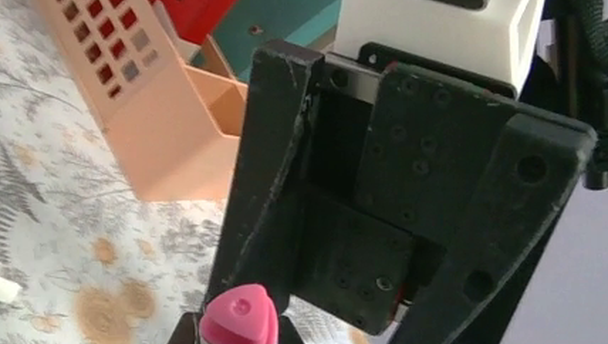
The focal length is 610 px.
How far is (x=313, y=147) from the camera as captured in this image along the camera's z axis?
0.205 metres

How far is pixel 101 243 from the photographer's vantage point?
40.0cm

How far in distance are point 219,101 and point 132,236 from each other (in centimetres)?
15.3

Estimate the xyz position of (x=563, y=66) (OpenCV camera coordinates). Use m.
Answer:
(0.100, -0.040, 0.253)

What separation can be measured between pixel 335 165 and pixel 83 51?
1.150ft

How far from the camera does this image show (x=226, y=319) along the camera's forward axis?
0.350 feet

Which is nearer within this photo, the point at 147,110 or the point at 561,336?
the point at 147,110

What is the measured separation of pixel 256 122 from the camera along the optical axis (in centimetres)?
19.5

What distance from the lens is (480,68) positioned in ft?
0.607

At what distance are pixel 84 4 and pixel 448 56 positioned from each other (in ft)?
1.262

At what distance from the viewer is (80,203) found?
40.5 centimetres

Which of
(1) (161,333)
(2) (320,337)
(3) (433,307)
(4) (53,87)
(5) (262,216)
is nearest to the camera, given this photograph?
(3) (433,307)

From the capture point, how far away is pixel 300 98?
0.187 m

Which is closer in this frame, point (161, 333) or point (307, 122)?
point (307, 122)

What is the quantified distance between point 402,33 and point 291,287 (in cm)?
9.8

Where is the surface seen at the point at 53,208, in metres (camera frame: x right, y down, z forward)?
(-0.162, 0.023, 0.381)

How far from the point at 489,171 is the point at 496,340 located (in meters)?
0.062

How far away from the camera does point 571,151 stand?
0.514 ft

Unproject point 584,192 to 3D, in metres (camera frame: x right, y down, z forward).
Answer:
(0.300, 0.024, 0.682)

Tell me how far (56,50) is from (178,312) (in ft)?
0.781

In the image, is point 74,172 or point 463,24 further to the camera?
point 74,172

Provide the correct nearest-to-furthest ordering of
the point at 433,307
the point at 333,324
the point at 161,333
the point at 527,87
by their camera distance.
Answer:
the point at 433,307
the point at 527,87
the point at 161,333
the point at 333,324

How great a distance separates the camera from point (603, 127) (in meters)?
0.241
